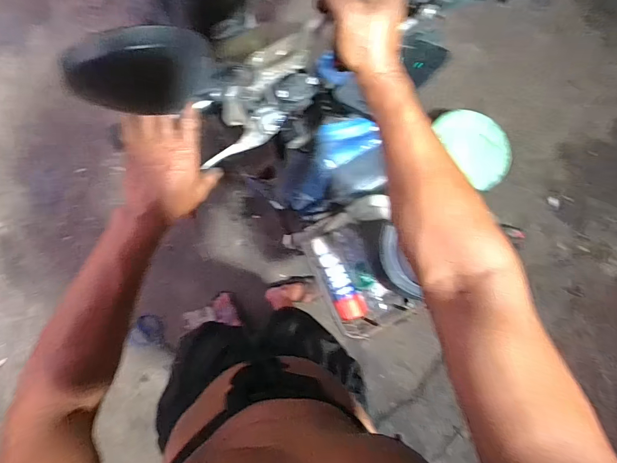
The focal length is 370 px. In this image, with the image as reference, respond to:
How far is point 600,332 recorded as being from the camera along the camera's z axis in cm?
139.2

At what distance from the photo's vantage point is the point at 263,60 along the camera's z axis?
387 millimetres

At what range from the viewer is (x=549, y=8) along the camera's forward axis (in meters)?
1.55

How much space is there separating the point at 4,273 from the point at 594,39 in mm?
2436

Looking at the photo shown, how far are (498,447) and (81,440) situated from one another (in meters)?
0.34

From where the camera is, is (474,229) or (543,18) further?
(543,18)

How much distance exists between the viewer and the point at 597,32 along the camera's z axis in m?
1.52

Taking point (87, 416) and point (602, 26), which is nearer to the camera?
point (87, 416)

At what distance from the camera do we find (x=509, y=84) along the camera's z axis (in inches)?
65.23

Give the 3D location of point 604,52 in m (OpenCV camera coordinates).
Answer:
(1.130, -0.689, 1.505)

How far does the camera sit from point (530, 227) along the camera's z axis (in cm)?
162.2

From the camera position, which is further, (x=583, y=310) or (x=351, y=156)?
(x=583, y=310)

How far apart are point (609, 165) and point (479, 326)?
1706mm

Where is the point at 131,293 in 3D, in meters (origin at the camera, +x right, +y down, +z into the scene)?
(-0.189, 0.066, 0.375)

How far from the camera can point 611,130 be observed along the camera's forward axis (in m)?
1.54

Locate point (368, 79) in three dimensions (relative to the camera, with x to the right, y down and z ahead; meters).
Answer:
(0.057, -0.149, 0.363)

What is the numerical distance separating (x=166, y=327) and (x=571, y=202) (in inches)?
65.83

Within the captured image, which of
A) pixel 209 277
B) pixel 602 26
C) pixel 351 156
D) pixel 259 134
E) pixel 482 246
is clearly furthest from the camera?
pixel 602 26

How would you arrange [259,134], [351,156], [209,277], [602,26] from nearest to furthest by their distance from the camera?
1. [259,134]
2. [351,156]
3. [209,277]
4. [602,26]

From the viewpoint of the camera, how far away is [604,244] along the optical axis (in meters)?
1.59

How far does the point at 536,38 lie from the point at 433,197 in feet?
5.48

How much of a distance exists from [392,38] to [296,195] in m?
0.43

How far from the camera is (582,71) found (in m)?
1.54
